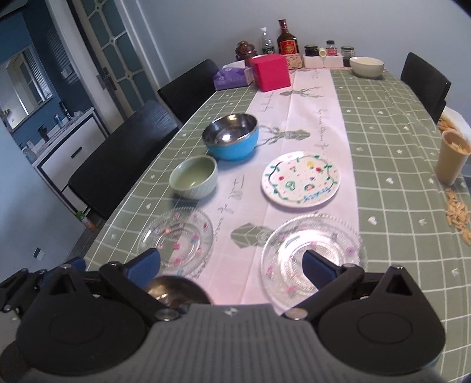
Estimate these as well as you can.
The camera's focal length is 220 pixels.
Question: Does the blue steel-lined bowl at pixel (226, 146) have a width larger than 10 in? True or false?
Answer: False.

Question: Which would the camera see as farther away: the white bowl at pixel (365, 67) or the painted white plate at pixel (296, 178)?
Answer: The white bowl.

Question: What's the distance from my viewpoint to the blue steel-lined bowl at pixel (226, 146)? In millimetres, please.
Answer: 430 mm.

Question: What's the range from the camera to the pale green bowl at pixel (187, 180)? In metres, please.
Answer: 0.454 m.

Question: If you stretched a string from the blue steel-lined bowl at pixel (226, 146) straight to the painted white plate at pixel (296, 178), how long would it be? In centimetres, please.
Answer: 15.1 cm.

